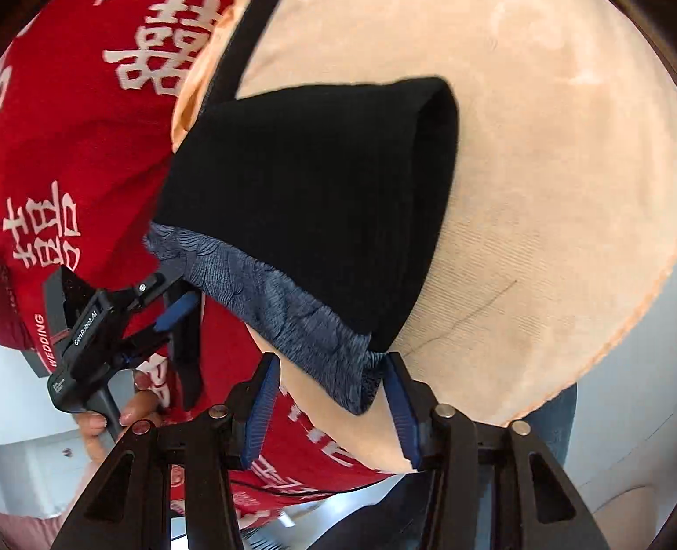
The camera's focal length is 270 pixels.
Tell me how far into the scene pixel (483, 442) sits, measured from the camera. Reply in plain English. The camera sees pixel (483, 442) at a depth of 6.0cm.
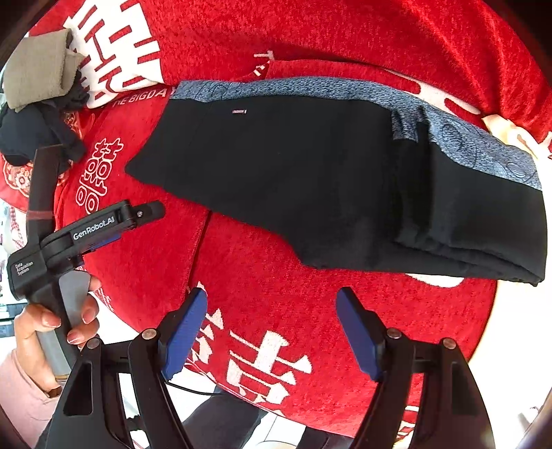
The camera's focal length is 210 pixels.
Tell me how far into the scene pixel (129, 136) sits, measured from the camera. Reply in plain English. The camera sees pixel (129, 136) at a depth of 31.8cm.
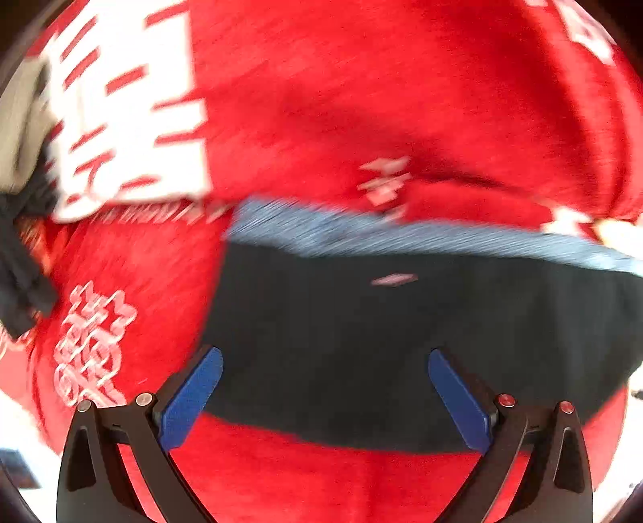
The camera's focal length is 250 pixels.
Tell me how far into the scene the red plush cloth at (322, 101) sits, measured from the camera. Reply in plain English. The camera sees the red plush cloth at (322, 101) at a depth of 16.8cm.
